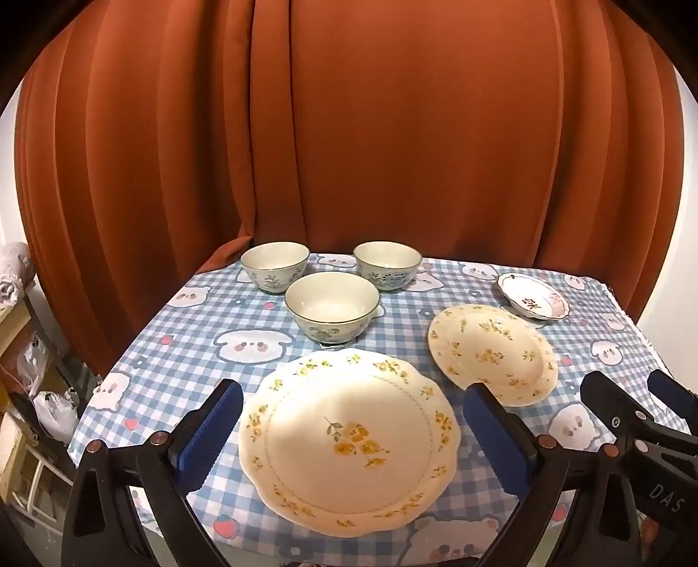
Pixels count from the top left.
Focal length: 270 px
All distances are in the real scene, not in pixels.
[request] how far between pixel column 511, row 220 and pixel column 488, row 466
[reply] 55.9 cm
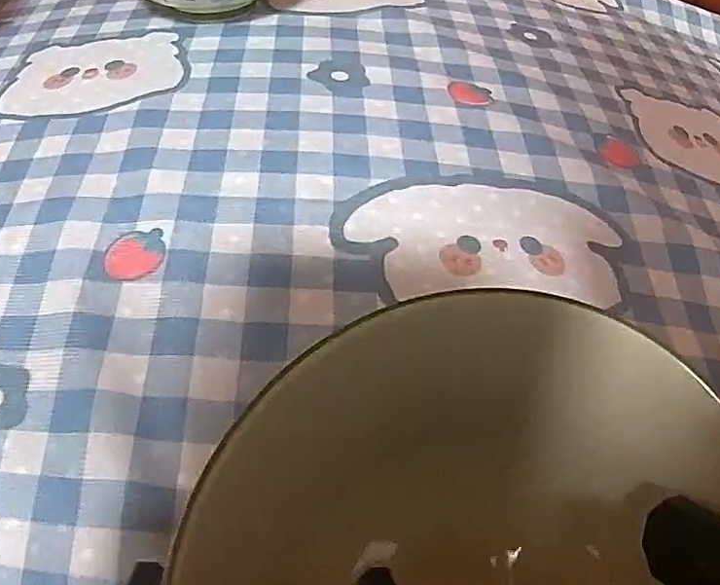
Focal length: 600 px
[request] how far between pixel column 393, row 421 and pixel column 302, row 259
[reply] 10.9 cm
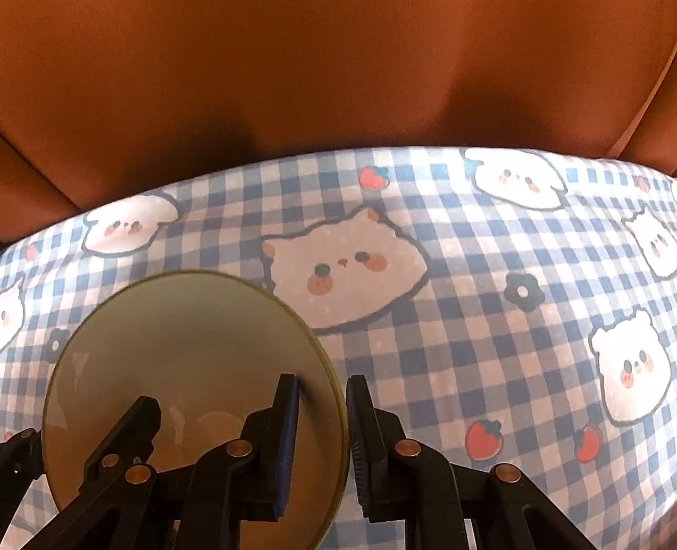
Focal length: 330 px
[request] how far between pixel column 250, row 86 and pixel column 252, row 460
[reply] 22.5 cm
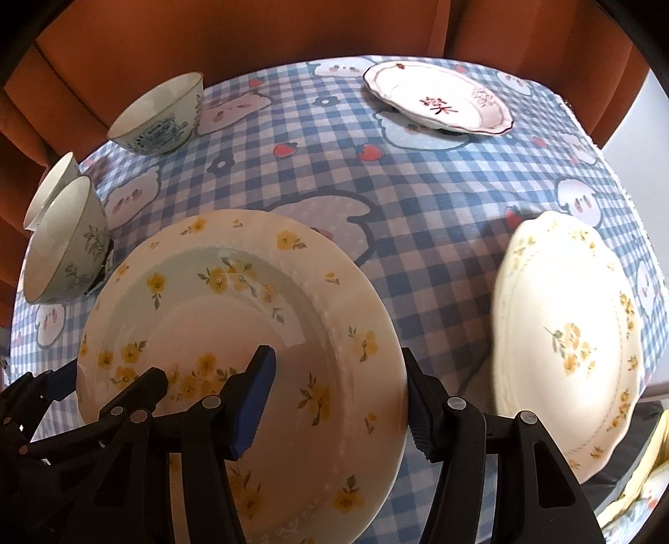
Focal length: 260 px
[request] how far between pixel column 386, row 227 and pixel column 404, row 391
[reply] 12.5 cm
